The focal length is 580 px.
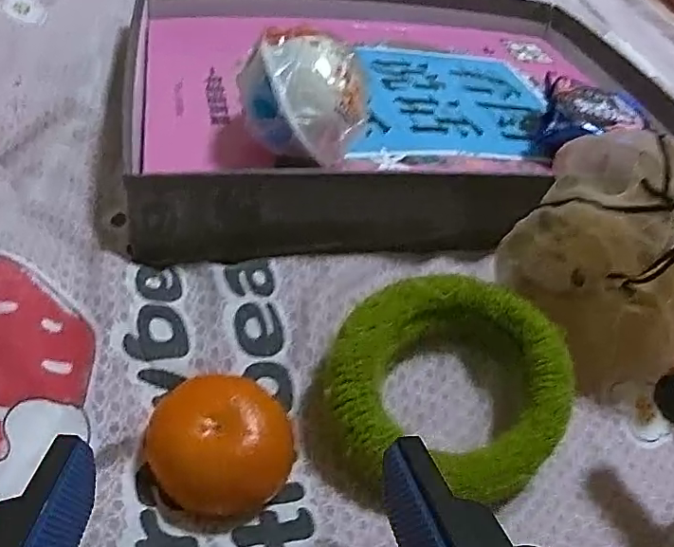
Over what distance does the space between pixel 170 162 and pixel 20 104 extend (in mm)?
98

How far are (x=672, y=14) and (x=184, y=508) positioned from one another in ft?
2.74

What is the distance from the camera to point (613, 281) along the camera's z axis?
0.18 metres

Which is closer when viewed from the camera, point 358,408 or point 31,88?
point 358,408

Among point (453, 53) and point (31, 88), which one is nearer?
point (31, 88)

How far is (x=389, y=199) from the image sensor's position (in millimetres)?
200

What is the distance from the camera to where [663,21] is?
52.0 cm

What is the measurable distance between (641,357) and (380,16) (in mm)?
287

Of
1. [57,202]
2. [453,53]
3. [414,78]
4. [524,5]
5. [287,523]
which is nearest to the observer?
[287,523]

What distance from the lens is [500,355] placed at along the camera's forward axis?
187mm

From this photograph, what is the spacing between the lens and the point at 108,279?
17.8 cm

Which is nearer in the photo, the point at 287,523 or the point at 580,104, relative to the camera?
the point at 287,523

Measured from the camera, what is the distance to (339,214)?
20.0 cm

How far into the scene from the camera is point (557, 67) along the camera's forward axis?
0.37 metres

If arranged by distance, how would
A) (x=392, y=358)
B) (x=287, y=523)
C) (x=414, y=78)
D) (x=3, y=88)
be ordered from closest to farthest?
(x=287, y=523)
(x=392, y=358)
(x=3, y=88)
(x=414, y=78)

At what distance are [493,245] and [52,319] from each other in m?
0.16

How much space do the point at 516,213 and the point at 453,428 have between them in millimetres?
90

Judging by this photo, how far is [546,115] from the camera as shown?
10.75 inches

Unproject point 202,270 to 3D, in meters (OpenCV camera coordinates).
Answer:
(-0.045, -0.001, 0.191)

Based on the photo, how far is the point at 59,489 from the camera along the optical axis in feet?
0.31

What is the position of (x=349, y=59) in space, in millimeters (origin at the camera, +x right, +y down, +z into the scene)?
(7, -84, 221)

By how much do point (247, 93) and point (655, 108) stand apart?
0.857 ft

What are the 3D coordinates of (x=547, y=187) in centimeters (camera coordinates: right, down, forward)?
(8.1, -3.3, 21.3)
